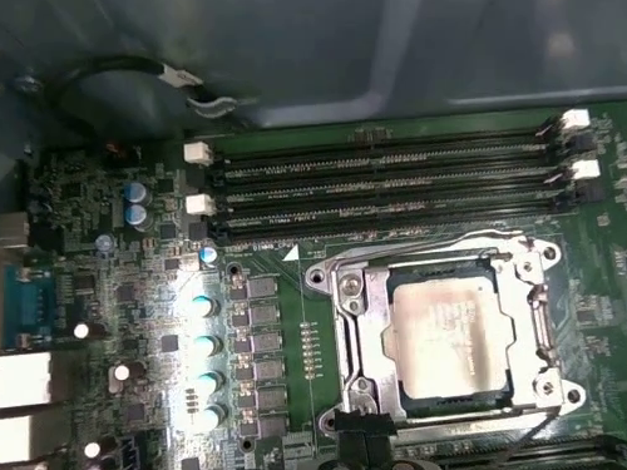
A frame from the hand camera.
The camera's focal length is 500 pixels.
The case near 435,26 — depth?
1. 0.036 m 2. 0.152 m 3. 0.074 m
2
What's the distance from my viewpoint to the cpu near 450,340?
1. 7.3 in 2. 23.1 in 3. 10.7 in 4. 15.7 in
1
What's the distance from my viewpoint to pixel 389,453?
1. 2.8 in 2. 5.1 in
2
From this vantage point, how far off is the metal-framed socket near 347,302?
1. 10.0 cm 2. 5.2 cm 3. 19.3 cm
3
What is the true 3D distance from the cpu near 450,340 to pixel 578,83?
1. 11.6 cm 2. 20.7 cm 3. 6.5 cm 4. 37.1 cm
1
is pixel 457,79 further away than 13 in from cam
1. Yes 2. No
2
